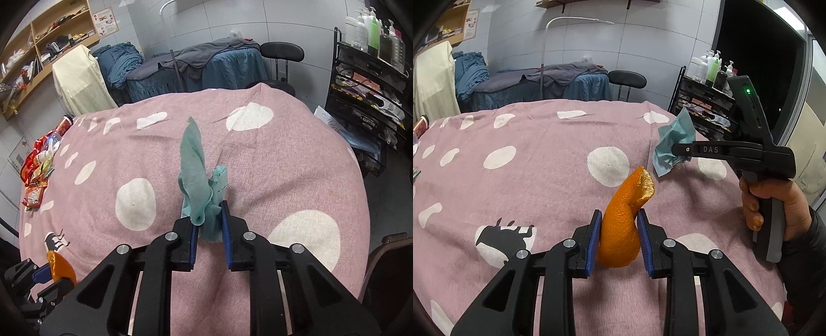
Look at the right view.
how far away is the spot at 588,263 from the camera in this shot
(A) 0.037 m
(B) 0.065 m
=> B
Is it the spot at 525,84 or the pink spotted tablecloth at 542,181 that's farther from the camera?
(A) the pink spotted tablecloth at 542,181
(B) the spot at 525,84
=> B
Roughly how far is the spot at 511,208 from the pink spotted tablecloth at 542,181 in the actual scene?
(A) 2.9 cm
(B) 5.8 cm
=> B
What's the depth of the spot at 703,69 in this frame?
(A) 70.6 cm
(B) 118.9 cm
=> A
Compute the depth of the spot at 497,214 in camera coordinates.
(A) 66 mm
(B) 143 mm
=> B
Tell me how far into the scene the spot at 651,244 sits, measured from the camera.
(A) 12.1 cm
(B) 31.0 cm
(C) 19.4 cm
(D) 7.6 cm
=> D
